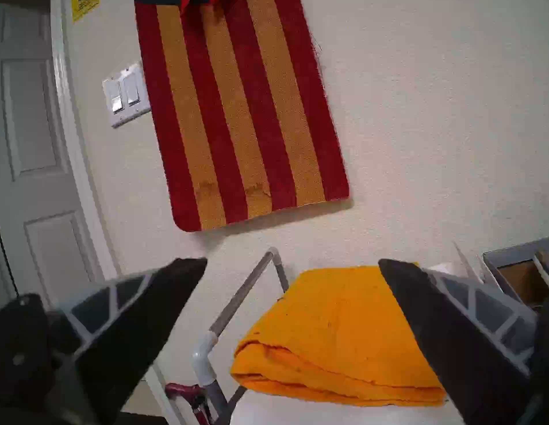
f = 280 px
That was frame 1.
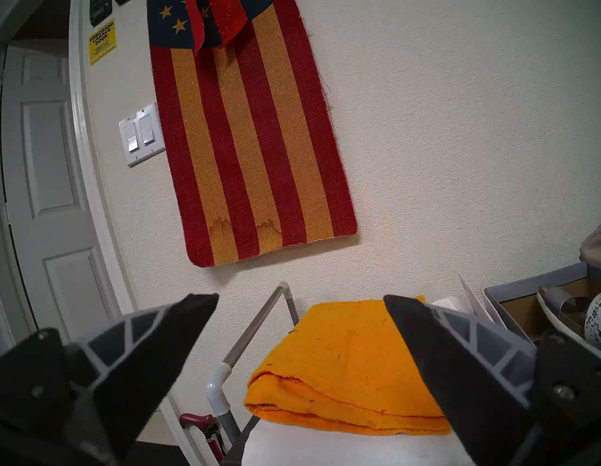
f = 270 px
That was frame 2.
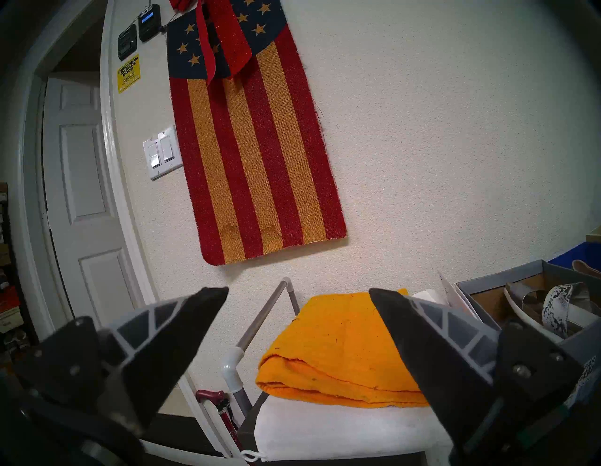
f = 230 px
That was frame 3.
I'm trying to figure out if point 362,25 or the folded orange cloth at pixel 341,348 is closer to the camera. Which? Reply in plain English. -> The folded orange cloth at pixel 341,348 is nearer.
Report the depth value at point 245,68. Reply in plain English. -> That's 0.49 metres.
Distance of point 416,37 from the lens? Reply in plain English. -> I'd estimate 0.42 metres.
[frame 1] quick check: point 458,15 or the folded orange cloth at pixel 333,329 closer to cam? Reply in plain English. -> Going with the folded orange cloth at pixel 333,329.
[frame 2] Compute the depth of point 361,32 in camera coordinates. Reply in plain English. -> It's roughly 0.45 metres from the lens.
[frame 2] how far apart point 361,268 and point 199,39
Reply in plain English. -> approx 0.54 metres
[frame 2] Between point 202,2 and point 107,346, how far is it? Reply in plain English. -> They're about 0.69 metres apart.
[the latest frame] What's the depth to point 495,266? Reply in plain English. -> Roughly 0.43 metres.
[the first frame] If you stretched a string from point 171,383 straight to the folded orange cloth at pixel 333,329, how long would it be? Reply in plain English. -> That's roughly 0.60 metres.
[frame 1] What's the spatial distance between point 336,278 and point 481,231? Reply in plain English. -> Around 0.29 metres.
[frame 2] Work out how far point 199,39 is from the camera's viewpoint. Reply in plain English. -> The camera is 0.47 metres from point 199,39.
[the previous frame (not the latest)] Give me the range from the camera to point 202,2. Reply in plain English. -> Approximately 0.49 metres.
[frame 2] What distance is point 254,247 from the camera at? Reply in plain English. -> About 0.52 metres.
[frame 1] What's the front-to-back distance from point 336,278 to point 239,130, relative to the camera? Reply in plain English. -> Something like 0.15 metres.
